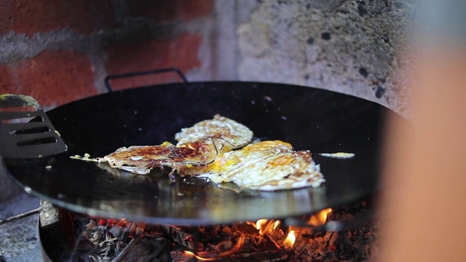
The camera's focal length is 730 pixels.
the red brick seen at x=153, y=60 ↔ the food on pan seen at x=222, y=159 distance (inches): 15.8
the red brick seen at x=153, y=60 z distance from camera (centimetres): 116.4
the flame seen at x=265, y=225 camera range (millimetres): 837
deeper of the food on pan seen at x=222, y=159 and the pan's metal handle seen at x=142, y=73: pan's metal handle
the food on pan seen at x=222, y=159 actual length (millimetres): 265
